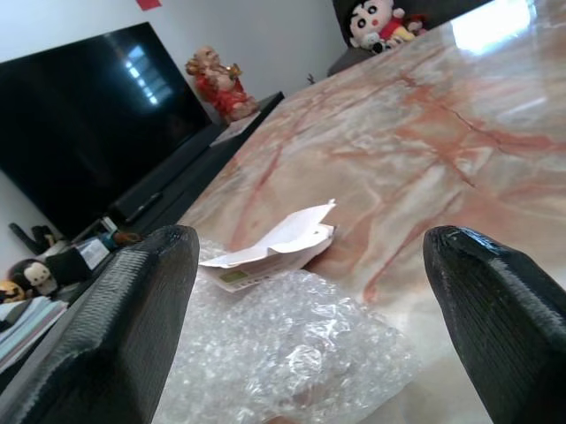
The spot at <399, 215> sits 11.2 in from the camera.
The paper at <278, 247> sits 9.8 in from the camera.
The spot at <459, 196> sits 10.5 in from the camera.
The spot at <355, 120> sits 20.7 in from the camera.
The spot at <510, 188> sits 9.7 in from the camera.
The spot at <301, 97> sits 33.6 in from the camera.
